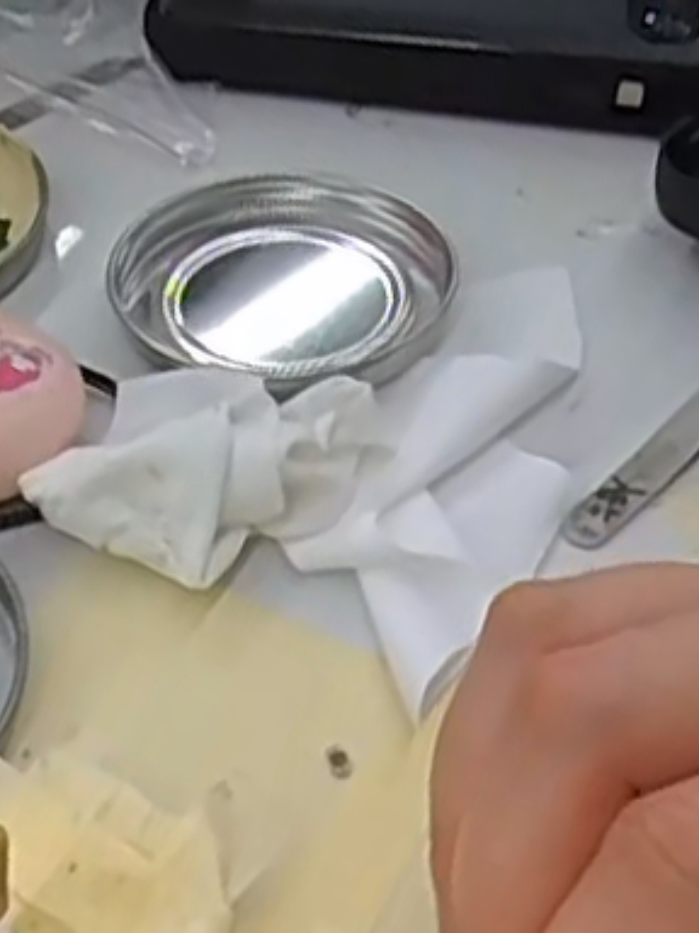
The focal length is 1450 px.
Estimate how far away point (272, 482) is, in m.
0.30
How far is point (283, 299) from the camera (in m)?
0.33
